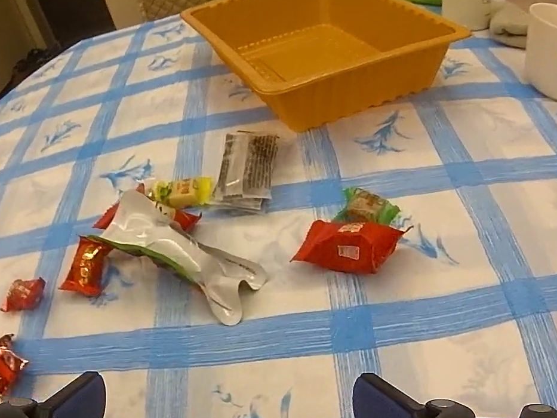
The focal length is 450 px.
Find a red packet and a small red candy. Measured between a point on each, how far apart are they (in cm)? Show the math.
Red packet: at (2, 366), depth ≈ 27.8 cm
Small red candy: at (350, 248), depth ≈ 26.5 cm
Difference in the image plane ≈ 24.6 cm
Depth difference = 27.8 - 26.5 = 1.3 cm
Total distance = √(difference in the image plane² + depth difference²) = √(24.6² + 1.3²) = 24.6 cm
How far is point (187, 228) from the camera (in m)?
0.325
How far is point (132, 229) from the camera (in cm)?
29.0
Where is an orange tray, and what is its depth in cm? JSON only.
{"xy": [327, 48], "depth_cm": 48.2}
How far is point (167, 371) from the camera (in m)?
0.267
